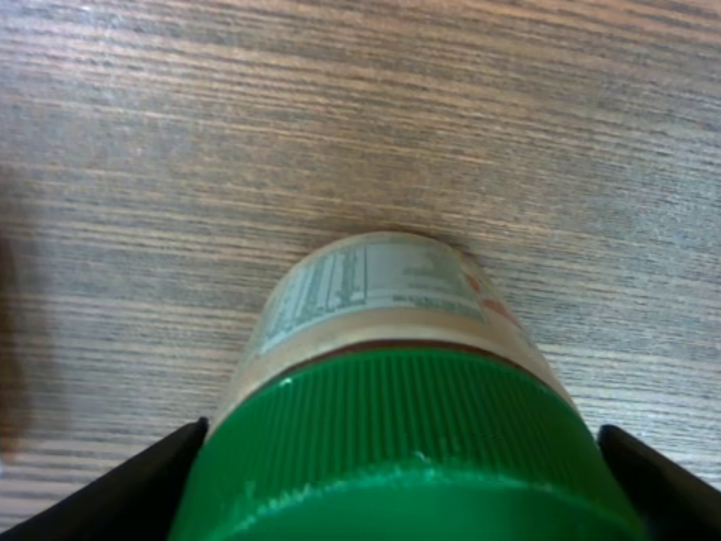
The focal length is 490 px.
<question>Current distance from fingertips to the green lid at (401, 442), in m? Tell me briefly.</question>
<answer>The gap from the gripper tips to the green lid at (401, 442) is around 0.040 metres.</answer>
